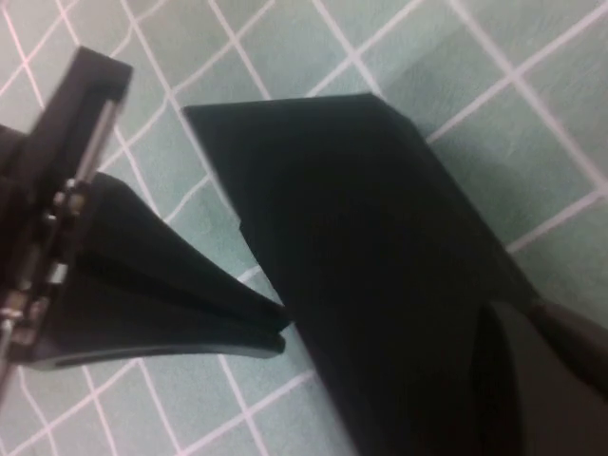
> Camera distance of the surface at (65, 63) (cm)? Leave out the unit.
31.9
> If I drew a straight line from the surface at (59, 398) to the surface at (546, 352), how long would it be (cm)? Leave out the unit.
27.2
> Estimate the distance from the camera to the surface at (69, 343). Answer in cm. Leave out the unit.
16.4
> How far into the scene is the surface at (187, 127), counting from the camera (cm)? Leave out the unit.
27.1
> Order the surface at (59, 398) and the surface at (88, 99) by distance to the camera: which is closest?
surface at (88, 99)
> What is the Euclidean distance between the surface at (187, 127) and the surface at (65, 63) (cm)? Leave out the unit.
10.0
